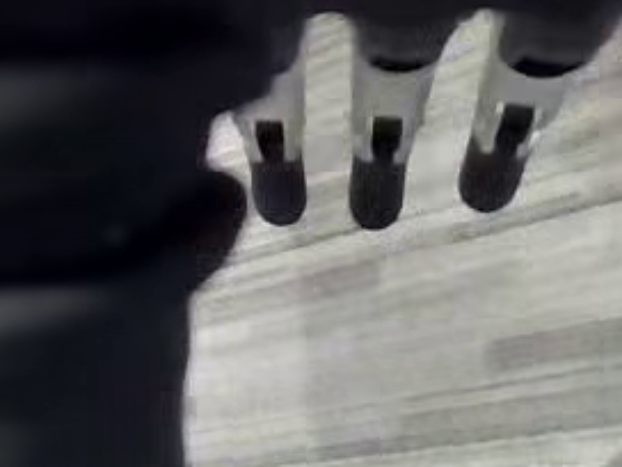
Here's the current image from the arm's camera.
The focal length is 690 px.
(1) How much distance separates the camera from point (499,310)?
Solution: ~61.3cm
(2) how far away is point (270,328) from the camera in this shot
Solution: ~73.1cm
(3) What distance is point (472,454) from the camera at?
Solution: ~58.7cm
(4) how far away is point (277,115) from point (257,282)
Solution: ~61.7cm
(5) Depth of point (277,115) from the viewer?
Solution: ~14.7cm
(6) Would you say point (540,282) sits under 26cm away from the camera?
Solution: nope
